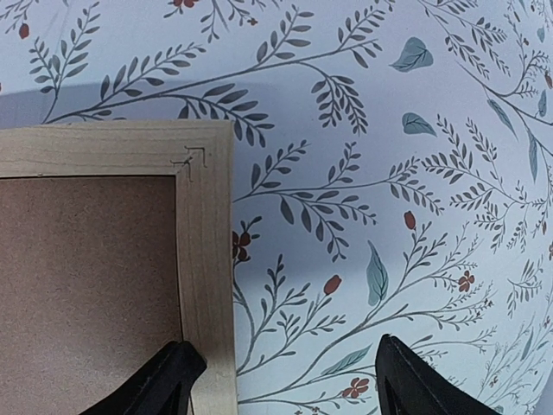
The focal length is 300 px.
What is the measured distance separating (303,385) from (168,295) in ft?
0.283

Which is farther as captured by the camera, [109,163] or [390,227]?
[390,227]

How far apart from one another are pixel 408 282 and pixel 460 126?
3.60 inches

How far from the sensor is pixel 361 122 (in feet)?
0.417

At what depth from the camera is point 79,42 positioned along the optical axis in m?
0.096

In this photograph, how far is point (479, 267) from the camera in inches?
5.98

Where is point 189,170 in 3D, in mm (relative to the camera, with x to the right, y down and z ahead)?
(-27, -11, 86)

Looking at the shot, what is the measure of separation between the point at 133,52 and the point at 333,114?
9.1cm

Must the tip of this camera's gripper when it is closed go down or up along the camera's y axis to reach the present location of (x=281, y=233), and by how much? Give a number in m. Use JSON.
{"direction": "up", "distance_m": 0.041}

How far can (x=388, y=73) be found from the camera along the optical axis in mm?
129

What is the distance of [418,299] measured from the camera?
0.466ft

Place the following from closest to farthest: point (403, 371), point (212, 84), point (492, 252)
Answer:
point (403, 371) < point (212, 84) < point (492, 252)

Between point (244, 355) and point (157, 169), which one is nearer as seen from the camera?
point (157, 169)

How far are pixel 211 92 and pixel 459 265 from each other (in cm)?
16.0

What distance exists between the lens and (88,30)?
0.097 meters

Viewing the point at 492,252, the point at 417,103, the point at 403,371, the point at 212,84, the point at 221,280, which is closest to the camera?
the point at 403,371

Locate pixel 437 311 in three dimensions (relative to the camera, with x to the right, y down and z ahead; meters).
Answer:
(0.092, 0.061, 0.146)

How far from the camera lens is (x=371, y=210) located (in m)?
0.131

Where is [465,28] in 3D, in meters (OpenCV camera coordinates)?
(0.121, -0.115, 0.140)

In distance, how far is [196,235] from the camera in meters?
0.088

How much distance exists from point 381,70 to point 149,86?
0.107 metres

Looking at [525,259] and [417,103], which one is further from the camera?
[525,259]

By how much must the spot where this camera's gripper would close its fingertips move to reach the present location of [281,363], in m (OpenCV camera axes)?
(0.000, 0.023, 0.034)

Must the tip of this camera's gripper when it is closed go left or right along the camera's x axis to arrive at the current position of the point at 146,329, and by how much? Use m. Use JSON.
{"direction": "left", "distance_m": 0.051}

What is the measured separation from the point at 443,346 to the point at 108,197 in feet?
0.642

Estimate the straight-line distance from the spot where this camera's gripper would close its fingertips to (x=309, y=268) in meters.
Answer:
0.043

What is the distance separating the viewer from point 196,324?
9.1cm
